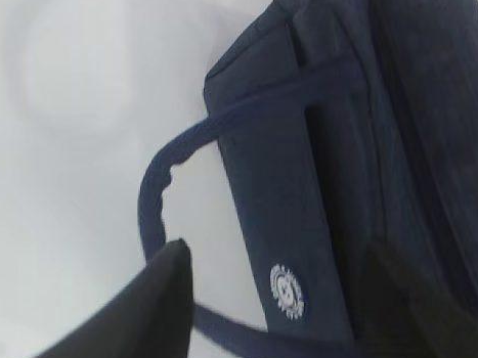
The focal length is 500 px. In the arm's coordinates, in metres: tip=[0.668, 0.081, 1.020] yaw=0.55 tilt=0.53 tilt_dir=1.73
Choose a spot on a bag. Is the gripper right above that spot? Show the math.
Bag: at (362, 121)
Spot straight below the gripper: (196, 231)
Offset right in the image ≈ 0.055 m
Offset up in the image ≈ 0.055 m
Image right, in the arm's axes = (cos(yaw), sin(yaw)) = (cos(0.55), sin(0.55)) = (0.853, 0.523)
Image up, in the arm's axes = (-sin(yaw), cos(yaw)) = (-0.523, 0.853)
Move = offset right * image right + offset up * image up = 0.055 * (0.853, 0.523) + 0.055 * (-0.523, 0.853) = (0.018, 0.076) m
Goal = tip + move = (0.668, 0.081) + (0.018, 0.076) = (0.686, 0.157) m
Length of the move = sqrt(0.018^2 + 0.076^2) = 0.078 m
Lined up (within 0.02 m)? 0.078 >= 0.02, so no
